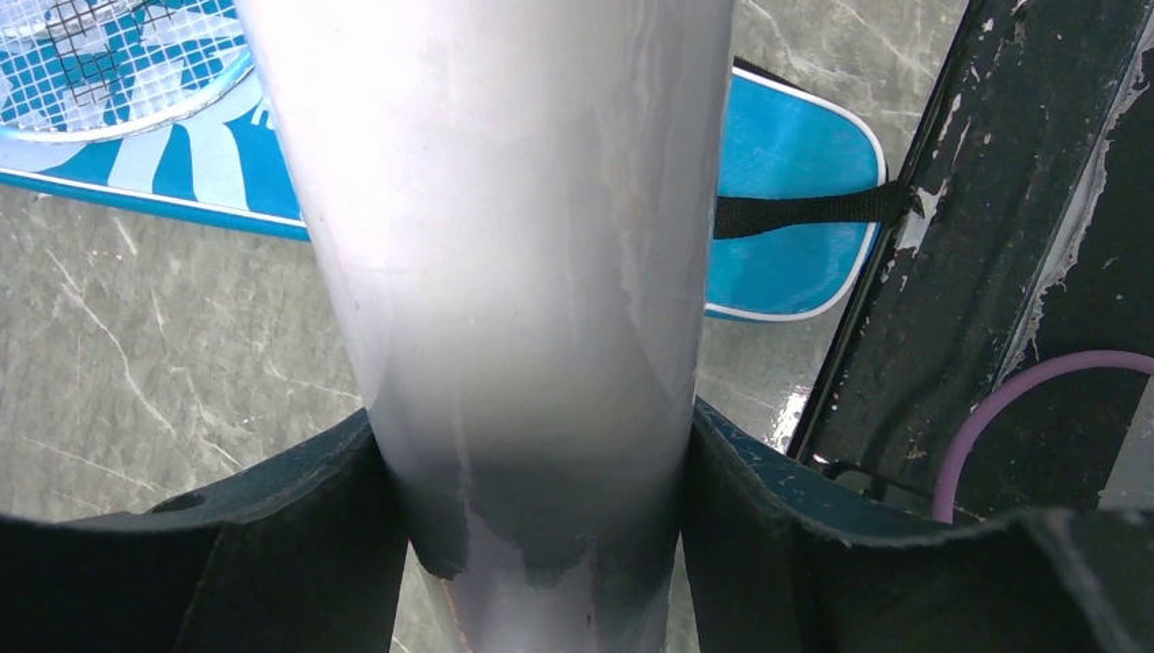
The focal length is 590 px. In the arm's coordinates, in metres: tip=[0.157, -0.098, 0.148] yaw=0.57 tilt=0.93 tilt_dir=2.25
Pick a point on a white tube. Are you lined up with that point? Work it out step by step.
White tube: pixel (517, 245)
Spot straight below the gripper: (551, 399)
Offset right in the picture ≈ 0.012 m (measured parallel to the ground, though from here the point appears left of the landing spot)
Offset up in the picture ≈ 0.024 m
Picture right, in the arm's axes = (cos(yaw), sin(yaw)) = (cos(0.57), sin(0.57)) = (0.842, 0.540)
Picture up, in the arm's axes = (-sin(yaw), cos(yaw)) = (-0.540, 0.842)
Move = offset right · picture right + offset up · picture up = 0.012 · (0.842, 0.540) + 0.024 · (-0.540, 0.842) = (-0.003, 0.027) m
New position = tip + move = (0.157, -0.098) + (-0.003, 0.027) = (0.154, -0.071) m
Distance to move = √((-0.003)² + 0.027²) = 0.027 m
Lined up (within 0.02 m)? 0.027 ≥ 0.02, so no
